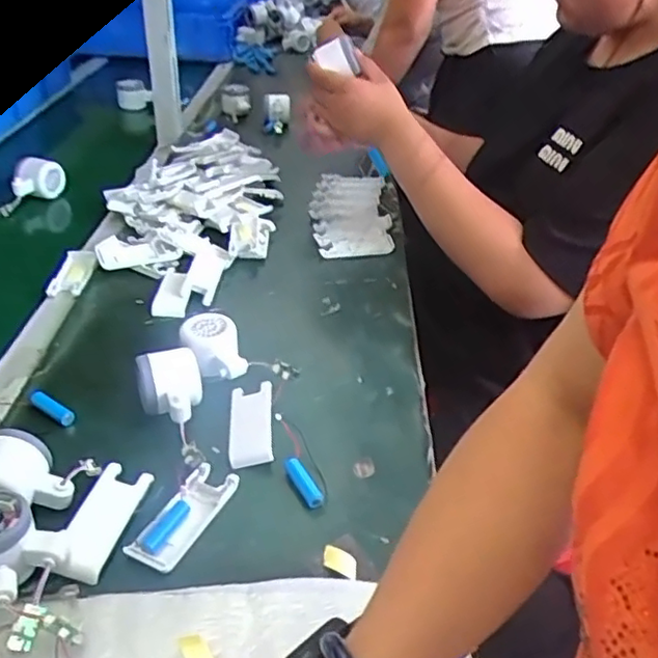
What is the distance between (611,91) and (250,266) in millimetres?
545

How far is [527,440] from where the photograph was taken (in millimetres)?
328

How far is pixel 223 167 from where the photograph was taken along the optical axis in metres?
1.05

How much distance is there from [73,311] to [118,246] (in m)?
0.13

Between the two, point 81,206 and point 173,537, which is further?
point 81,206

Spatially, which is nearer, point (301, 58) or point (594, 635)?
point (594, 635)

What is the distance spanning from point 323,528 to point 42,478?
233 mm

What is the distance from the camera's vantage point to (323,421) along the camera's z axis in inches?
24.92

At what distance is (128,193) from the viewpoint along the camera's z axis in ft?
3.17

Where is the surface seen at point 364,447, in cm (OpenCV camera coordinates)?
(3.3, 11.0, 61.4)

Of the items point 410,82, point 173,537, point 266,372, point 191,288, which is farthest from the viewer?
point 410,82

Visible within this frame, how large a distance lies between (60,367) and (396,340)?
1.181ft

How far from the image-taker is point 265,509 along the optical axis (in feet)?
1.83

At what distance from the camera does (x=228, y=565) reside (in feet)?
1.68

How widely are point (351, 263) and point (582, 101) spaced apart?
379 mm

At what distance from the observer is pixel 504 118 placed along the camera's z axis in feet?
3.54

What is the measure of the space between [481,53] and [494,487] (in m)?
1.12

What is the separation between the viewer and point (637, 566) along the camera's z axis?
0.699 feet

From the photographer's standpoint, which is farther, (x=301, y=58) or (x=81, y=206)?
(x=301, y=58)

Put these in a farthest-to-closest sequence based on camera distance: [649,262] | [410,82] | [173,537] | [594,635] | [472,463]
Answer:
1. [410,82]
2. [173,537]
3. [472,463]
4. [649,262]
5. [594,635]

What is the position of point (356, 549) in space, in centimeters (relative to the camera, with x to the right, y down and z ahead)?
(2.2, 17.6, 53.1)

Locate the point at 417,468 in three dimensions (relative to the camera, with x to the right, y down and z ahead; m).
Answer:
(0.079, 0.125, 0.595)

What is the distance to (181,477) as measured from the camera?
1.889ft
